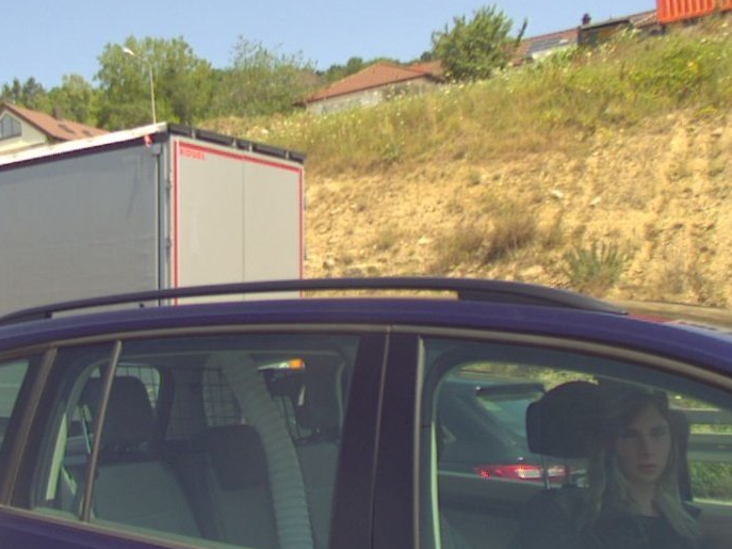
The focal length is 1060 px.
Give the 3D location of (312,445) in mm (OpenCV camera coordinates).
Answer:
(-161, 501, 3220)

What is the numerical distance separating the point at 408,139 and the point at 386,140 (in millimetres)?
1225

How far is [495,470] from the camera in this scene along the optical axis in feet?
10.0

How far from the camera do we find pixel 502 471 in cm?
305

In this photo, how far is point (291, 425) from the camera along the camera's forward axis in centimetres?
323

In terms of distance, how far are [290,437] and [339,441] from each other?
15 centimetres

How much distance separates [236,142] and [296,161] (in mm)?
1051

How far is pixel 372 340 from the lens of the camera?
239cm

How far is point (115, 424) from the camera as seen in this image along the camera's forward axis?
4112 mm

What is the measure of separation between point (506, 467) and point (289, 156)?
9.16 meters

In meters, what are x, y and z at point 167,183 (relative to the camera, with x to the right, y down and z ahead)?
(-2.06, -0.93, 11.02)

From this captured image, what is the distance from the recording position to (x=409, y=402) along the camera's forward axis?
2.07 m

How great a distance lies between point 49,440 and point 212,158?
734cm

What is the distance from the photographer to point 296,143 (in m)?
12.0

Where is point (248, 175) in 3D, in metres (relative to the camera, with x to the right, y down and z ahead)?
(-1.23, -1.02, 11.22)

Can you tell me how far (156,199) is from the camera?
36.4 ft

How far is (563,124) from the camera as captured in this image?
26197mm
